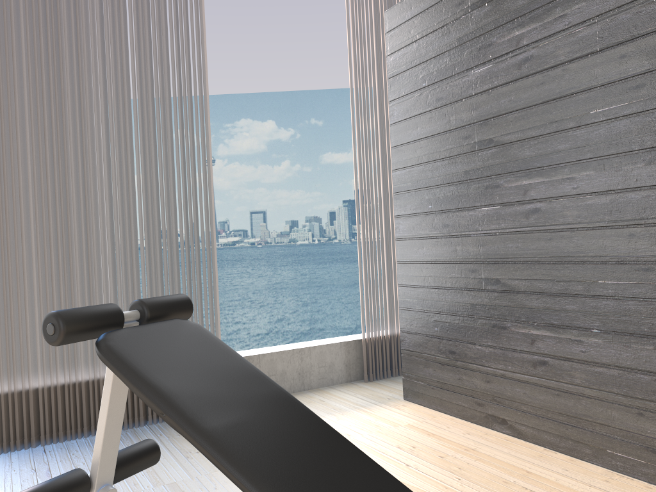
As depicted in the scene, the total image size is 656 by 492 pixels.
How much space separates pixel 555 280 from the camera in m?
2.24

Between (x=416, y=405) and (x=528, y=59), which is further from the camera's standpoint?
(x=416, y=405)

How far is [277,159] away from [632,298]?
3105 cm

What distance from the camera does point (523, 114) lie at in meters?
2.34

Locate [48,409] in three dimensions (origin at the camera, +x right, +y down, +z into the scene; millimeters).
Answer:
(-1314, 769, 2670)

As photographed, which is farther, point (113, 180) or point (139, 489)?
point (113, 180)

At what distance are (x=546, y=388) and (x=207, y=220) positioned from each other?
6.15 ft

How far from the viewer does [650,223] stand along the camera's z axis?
191 cm

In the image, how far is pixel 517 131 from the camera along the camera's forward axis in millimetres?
2369

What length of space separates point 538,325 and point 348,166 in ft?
99.8

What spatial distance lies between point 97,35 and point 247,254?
29.7 m

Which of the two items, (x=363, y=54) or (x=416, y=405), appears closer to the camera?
(x=416, y=405)

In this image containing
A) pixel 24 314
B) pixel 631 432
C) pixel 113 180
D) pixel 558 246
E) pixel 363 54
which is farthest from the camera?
pixel 363 54

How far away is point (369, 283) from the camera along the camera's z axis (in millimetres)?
3592

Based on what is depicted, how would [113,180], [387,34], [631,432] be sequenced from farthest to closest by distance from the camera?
[387,34], [113,180], [631,432]

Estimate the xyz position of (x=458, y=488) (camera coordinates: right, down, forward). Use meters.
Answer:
(0.45, 0.85, 1.98)

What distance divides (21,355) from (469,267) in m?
2.11

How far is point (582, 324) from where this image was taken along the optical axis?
2143mm

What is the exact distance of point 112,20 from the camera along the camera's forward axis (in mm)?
2863

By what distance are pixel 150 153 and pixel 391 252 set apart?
63.3 inches

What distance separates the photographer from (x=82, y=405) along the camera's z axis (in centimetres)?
278

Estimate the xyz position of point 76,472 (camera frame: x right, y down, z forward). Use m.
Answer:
(-0.67, 0.61, 1.52)

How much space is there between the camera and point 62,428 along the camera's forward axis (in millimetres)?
2695
